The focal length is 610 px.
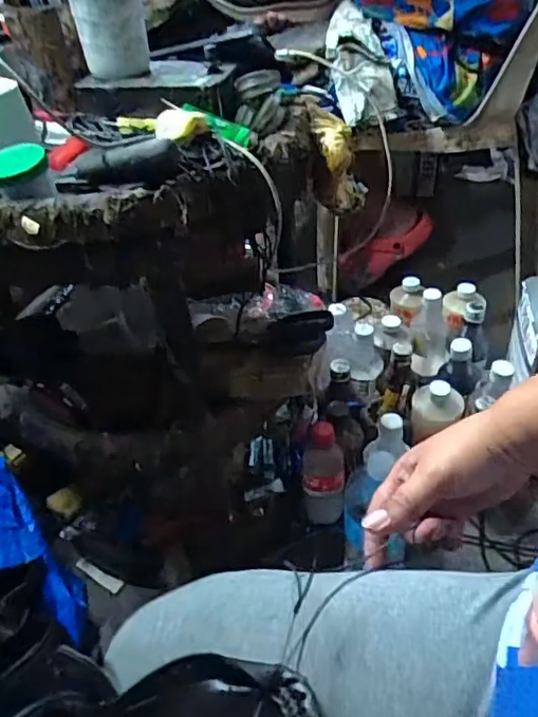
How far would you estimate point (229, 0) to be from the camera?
112.1cm

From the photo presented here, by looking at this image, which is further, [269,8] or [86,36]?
[269,8]

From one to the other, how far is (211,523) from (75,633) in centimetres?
21.0

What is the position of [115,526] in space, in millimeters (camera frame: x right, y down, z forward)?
(-203, 223, 818)

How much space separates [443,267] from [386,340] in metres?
0.417

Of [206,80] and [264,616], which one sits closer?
[264,616]

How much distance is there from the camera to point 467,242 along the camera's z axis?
1296 millimetres

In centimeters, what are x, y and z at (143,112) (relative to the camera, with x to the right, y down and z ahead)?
(-12.6, -24.7, 60.8)

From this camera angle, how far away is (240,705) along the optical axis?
1.030ft

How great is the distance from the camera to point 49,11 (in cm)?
60.4

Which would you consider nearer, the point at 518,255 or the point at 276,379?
the point at 276,379

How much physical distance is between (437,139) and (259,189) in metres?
0.577

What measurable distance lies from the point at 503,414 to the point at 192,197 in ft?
0.942

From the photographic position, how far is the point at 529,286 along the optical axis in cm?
89.9

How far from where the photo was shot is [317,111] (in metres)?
0.602

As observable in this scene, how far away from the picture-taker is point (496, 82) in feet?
2.951

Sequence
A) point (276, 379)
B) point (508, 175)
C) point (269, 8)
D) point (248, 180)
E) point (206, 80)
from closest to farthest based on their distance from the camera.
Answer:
point (248, 180), point (206, 80), point (276, 379), point (269, 8), point (508, 175)

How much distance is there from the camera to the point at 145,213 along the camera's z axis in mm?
481

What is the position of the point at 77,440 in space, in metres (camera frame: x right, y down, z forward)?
(-0.203, 0.087, 0.654)

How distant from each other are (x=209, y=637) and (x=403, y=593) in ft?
0.368

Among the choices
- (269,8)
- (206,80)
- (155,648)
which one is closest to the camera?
(155,648)

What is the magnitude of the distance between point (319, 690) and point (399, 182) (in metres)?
1.406

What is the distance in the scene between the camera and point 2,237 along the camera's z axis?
18.96 inches
